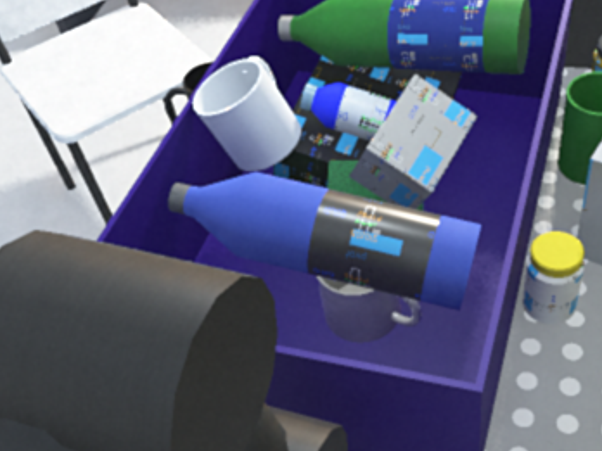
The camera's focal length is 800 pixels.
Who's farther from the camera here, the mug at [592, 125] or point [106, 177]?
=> Point [106, 177].
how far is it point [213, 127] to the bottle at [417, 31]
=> 10.4 inches.
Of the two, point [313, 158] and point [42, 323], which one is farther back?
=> Point [313, 158].
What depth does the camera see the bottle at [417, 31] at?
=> 37.3 inches.
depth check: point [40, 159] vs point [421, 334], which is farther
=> Point [40, 159].
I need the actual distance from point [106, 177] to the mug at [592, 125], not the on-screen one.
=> 75.2 inches.
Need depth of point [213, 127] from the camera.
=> 36.2 inches.
